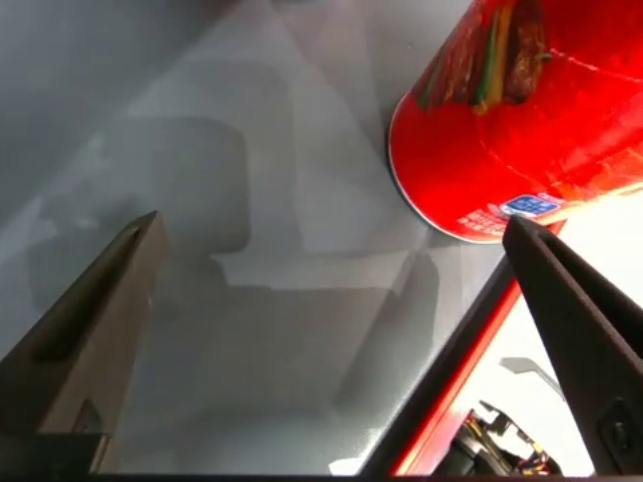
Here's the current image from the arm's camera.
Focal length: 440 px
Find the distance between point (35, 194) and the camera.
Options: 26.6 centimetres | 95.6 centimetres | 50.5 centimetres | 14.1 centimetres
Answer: 14.1 centimetres
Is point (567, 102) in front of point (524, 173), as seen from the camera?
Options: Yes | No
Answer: Yes
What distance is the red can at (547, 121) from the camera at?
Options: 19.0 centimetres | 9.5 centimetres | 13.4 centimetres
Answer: 9.5 centimetres
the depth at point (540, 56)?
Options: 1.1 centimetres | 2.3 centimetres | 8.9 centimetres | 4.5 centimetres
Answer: 8.9 centimetres
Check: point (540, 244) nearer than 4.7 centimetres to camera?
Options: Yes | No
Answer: No
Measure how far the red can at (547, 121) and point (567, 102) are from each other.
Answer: 0.6 centimetres
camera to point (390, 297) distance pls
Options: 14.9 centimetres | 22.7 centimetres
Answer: 14.9 centimetres
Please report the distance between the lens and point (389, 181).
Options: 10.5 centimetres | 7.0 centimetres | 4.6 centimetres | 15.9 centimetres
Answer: 15.9 centimetres
